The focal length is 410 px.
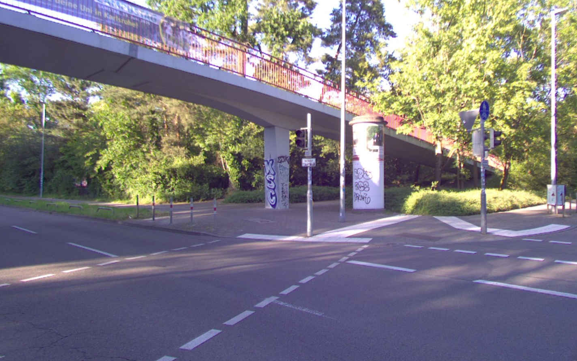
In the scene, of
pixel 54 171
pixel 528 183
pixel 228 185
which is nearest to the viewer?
pixel 228 185

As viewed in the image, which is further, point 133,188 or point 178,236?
point 133,188

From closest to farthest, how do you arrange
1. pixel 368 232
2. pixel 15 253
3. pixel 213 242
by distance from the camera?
pixel 15 253
pixel 213 242
pixel 368 232

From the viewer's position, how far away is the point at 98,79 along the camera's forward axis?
1458 centimetres

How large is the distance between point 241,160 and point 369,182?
13761 mm

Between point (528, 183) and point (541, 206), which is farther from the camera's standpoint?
point (528, 183)

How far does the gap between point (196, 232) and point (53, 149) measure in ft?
112

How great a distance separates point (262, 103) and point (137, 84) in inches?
200

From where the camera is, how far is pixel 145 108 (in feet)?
91.2

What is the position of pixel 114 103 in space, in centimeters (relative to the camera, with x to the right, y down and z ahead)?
(-1118, -482, 2703)

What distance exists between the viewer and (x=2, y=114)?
1947 inches

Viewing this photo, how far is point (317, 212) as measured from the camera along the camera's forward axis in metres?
18.2

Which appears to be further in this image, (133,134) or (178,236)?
(133,134)

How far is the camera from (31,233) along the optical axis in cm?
1341

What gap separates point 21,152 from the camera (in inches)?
1632

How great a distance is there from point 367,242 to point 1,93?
224 ft

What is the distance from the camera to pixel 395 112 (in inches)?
777

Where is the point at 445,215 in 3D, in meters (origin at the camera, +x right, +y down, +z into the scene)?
(6.38, 1.40, 16.08)

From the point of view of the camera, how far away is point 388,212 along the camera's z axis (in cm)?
1723

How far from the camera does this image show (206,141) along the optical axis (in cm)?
3105

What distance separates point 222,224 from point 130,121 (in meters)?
17.5

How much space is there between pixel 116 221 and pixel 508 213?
16412 millimetres

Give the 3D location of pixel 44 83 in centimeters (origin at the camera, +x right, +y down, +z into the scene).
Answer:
(-3829, -1492, 6690)
